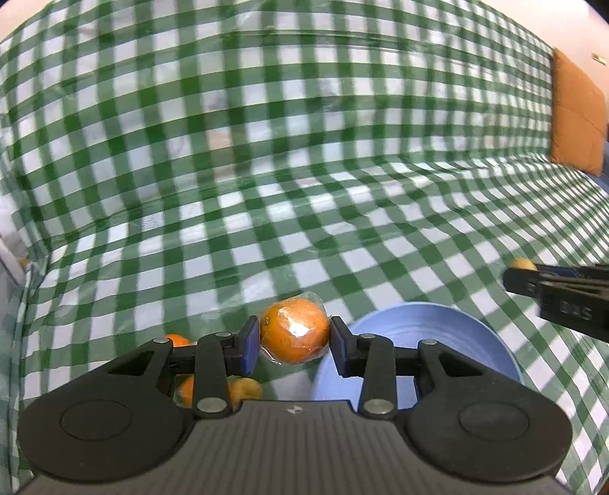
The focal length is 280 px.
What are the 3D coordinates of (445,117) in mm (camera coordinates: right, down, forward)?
(312, -285, 483)

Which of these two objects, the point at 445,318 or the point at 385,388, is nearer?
the point at 385,388

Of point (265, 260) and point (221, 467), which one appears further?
point (265, 260)

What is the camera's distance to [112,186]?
35.6 centimetres

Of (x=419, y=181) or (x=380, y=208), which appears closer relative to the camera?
(x=380, y=208)

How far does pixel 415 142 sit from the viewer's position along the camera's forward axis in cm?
50.3

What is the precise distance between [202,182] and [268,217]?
0.128 m

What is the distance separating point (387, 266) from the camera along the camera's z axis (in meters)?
0.324

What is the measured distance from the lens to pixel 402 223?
37.9cm

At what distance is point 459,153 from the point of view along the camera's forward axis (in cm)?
53.2

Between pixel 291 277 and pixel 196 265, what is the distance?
0.385ft

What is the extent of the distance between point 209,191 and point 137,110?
0.174m

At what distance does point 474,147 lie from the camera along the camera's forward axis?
21.13 inches

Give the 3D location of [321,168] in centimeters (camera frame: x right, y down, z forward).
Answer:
(4.2, -14.6, 47.1)

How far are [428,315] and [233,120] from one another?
36.6 cm

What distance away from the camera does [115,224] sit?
1.256 feet

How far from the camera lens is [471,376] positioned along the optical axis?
6.9 cm
